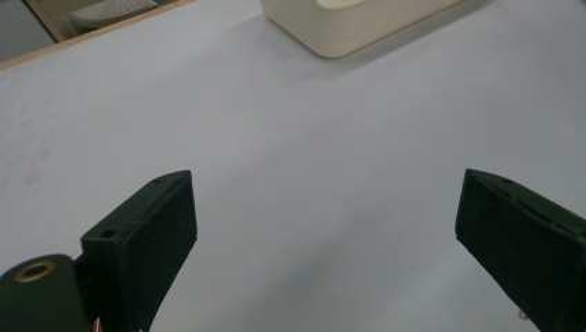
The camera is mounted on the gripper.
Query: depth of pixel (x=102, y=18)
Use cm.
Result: 146.5 centimetres
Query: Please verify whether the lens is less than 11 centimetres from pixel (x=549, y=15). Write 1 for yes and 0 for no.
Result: 0
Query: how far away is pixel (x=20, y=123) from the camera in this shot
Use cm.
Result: 24.9 centimetres
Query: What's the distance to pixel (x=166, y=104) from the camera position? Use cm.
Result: 24.6 centimetres
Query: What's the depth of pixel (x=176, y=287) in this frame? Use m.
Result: 0.154 metres
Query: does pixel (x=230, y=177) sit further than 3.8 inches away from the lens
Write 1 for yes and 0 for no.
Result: 1
